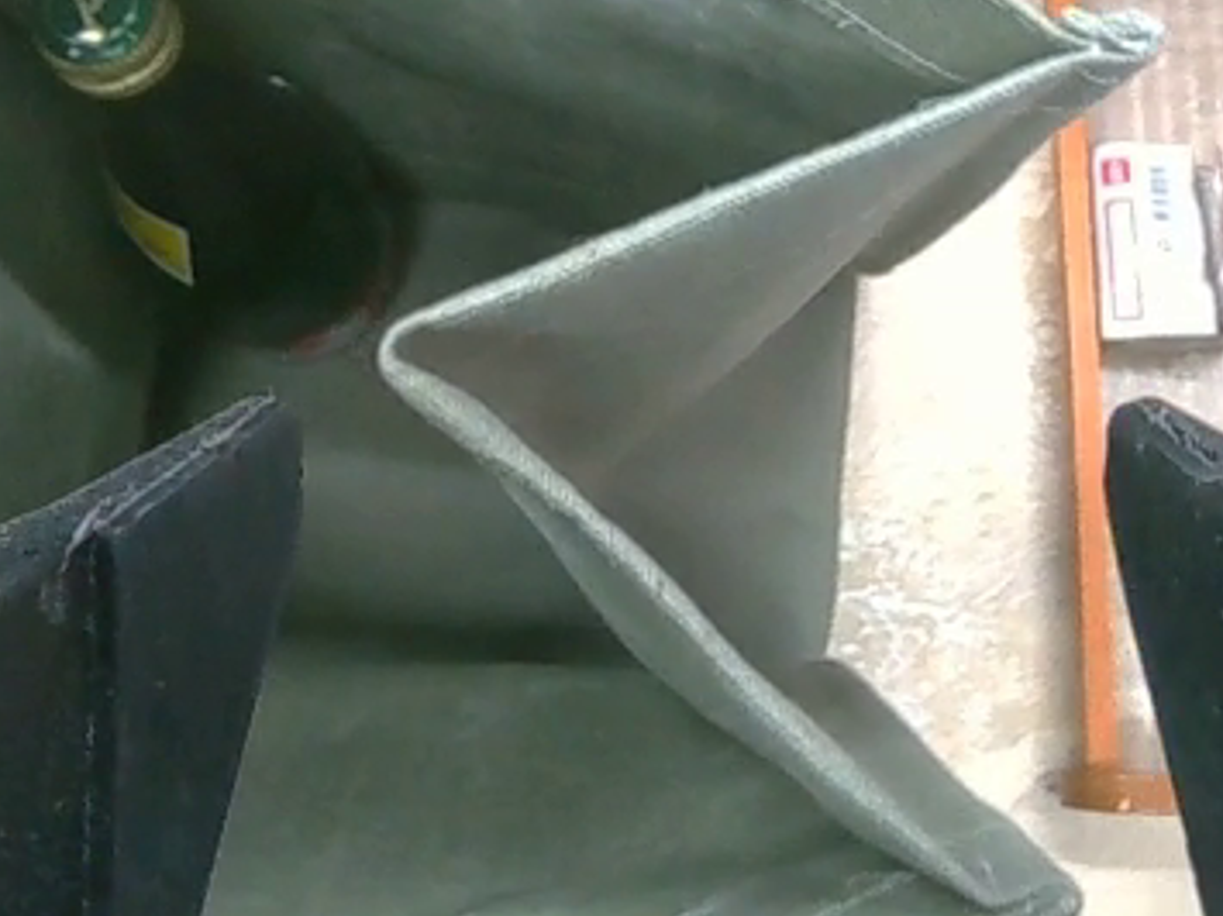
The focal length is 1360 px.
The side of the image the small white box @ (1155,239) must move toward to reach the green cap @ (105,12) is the left.
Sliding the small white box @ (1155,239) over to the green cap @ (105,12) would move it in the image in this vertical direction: up.
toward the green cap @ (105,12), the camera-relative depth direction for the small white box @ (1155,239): closer
